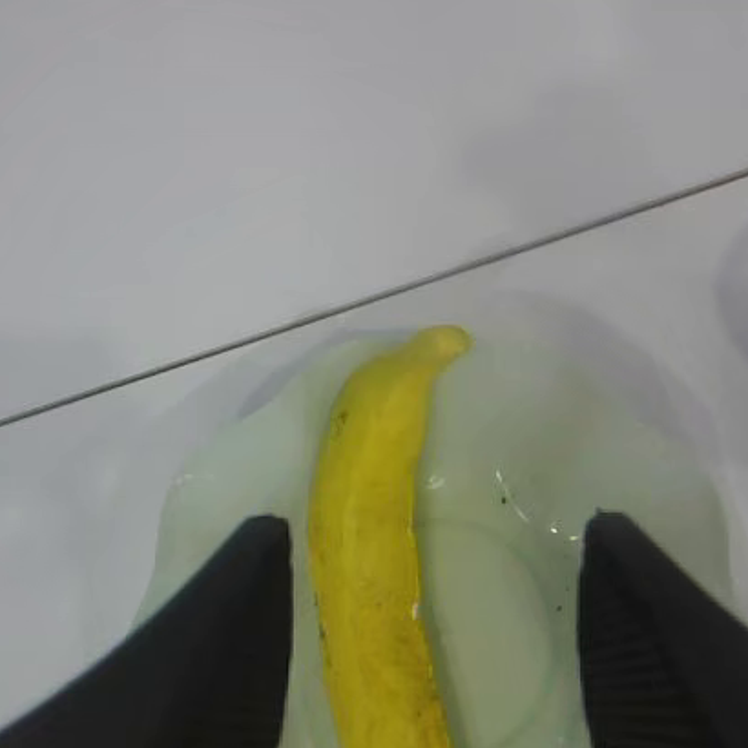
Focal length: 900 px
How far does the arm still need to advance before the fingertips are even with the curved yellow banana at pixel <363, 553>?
173 mm
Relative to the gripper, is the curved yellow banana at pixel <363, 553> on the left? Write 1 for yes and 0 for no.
1
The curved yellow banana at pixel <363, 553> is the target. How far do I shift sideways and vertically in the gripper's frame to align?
23 mm left and 114 mm down
